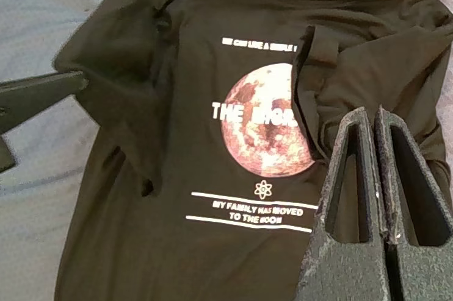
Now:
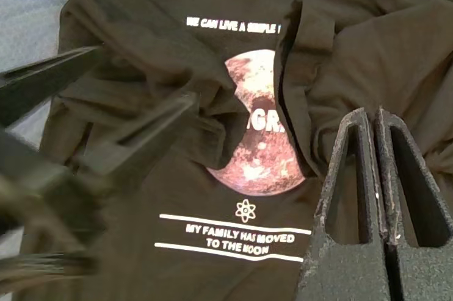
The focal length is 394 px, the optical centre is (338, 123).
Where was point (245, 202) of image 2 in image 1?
[263, 183]
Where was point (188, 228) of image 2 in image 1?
[214, 204]
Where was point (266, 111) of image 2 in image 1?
[283, 110]
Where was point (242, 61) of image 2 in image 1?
[265, 71]
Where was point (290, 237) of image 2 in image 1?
[300, 211]
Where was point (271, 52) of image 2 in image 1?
[288, 65]
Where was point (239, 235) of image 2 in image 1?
[257, 210]
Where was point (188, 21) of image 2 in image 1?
[223, 40]
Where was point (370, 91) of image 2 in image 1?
[365, 96]
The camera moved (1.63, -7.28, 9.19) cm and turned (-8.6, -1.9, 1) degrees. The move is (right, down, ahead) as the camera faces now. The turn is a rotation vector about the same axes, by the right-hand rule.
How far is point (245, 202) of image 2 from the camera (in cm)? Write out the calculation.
Match in image 1: (263, 183)
Lens distortion: small
With the camera's turn undone = (263, 183) rotated by (8.6, 1.9, -1) degrees = (278, 124)
Parallax in y = 124 − 202 = -78 px
Pixels from centre = 124 − 123 = 1 px
Depth = (focal length × move down − pixels from centre × move ahead) ÷ parallax = (394 × (-7.28) − 1 × 9.19) ÷ (-78) = (-2868.32 − 9.19) ÷ (-78) = -2877.51 ÷ (-78) = 36.9 cm
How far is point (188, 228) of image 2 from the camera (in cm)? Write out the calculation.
Match in image 1: (214, 204)
Lens distortion: small
With the camera's turn undone = (214, 204) rotated by (8.6, 1.9, -1) degrees = (231, 145)
Parallax in y = 145 − 228 = -83 px
Pixels from centre = 145 − 123 = 22 px
Depth = (focal length × move down − pixels from centre × move ahead) ÷ parallax = (394 × (-7.28) − 22 × 9.19) ÷ (-83) = (-2868.32 − 202.18) ÷ (-83) = -3070.5 ÷ (-83) = 37.0 cm
